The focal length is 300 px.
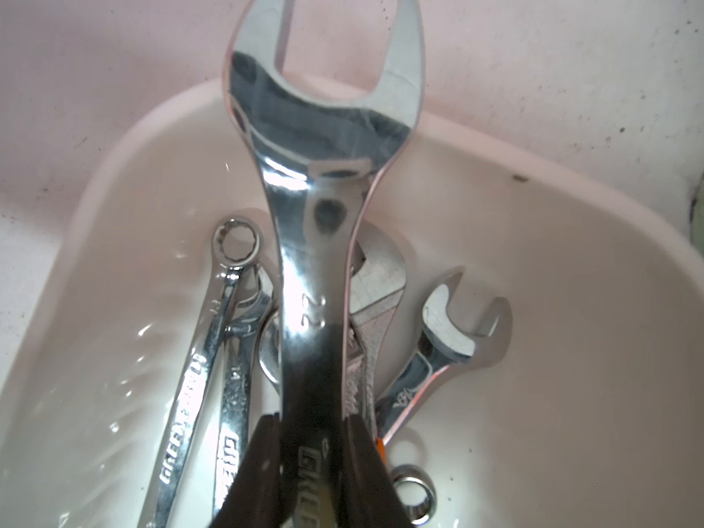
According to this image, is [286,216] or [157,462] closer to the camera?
[286,216]

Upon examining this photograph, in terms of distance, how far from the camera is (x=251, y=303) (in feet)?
0.414

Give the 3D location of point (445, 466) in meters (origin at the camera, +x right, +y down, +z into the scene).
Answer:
(0.039, 0.080, 0.131)

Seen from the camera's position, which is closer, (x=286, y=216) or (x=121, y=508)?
(x=286, y=216)

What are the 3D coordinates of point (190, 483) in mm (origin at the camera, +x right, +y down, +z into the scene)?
(-71, 89, 122)

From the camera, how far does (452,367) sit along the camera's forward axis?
0.428ft

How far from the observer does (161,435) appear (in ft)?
0.392

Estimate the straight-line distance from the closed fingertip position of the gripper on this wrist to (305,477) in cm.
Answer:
2.0

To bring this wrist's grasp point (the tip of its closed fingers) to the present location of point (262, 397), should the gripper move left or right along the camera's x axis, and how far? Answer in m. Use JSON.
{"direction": "left", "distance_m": 0.029}

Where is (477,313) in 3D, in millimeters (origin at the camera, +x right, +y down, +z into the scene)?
(53, 20, 135)

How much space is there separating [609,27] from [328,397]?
20.2 cm

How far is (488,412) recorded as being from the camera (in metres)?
0.135

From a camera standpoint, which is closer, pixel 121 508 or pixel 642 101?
pixel 121 508

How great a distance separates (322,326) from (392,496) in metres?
0.037

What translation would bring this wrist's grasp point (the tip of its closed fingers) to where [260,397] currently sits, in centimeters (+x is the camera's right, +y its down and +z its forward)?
(-3.0, 0.4, 3.2)

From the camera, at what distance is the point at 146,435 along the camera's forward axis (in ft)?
0.390

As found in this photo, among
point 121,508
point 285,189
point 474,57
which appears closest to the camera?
point 285,189

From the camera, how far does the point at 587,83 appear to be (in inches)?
6.00

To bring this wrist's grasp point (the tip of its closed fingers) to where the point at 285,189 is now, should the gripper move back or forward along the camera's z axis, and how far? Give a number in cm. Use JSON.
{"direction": "back", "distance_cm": 2.1}

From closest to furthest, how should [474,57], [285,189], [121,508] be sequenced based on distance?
[285,189]
[121,508]
[474,57]

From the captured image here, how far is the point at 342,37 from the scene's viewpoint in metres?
0.141

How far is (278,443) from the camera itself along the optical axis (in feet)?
0.254

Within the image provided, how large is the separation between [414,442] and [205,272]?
114 millimetres

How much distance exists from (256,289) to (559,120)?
0.517 feet

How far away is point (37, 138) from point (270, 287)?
132 millimetres

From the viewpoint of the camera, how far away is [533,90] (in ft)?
0.491
